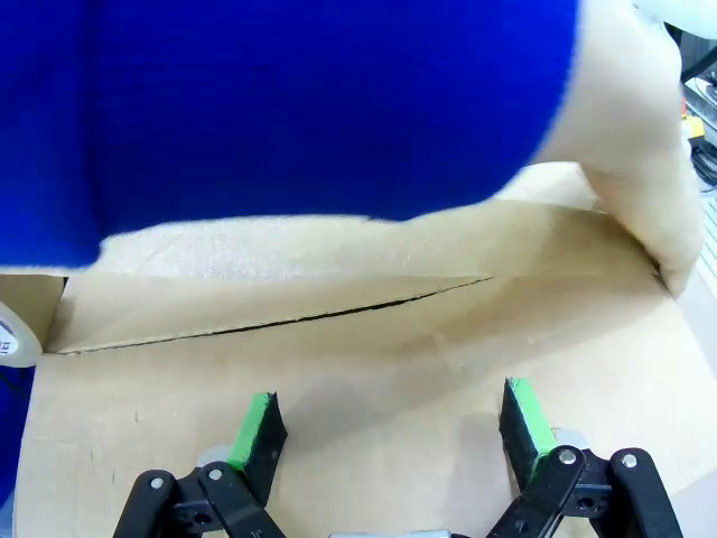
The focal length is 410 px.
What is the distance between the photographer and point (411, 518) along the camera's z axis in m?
0.206

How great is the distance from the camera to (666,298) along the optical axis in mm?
281

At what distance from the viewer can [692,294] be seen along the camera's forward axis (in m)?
0.276

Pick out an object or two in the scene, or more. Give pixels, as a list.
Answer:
- blue sleeve (315, 112)
